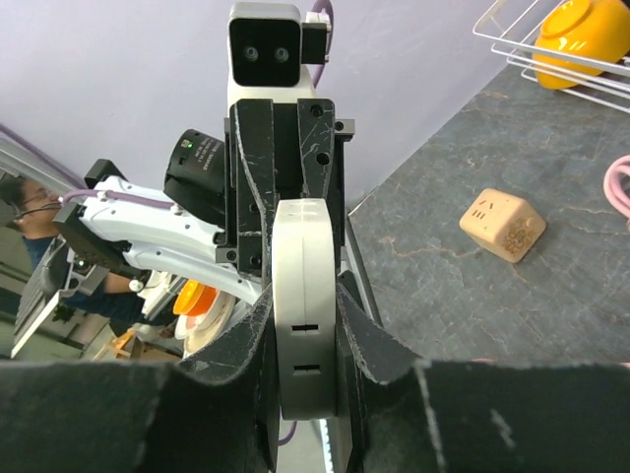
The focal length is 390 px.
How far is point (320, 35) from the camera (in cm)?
22.5
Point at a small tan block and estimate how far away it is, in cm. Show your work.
Location: (499, 221)
Edge pixels: (475, 201), (531, 246)
Span in the image = √((531 - 475)² + (246 - 201)²) = 72 px
True span ≈ 7.6 cm
Depth = focal length × true span / span in the image = 390 × 7.6 / 72 = 41.2 cm
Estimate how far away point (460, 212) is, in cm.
52.8
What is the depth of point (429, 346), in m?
0.46
